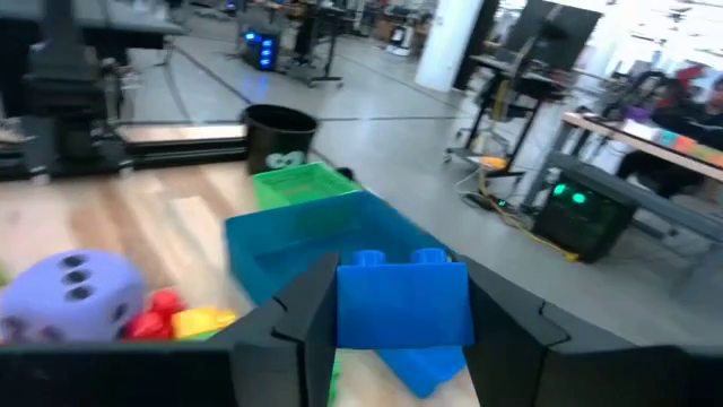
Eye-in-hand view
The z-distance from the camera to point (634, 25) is 367 cm.
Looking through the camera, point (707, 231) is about 237 cm away.
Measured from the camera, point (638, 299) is 234 cm away.
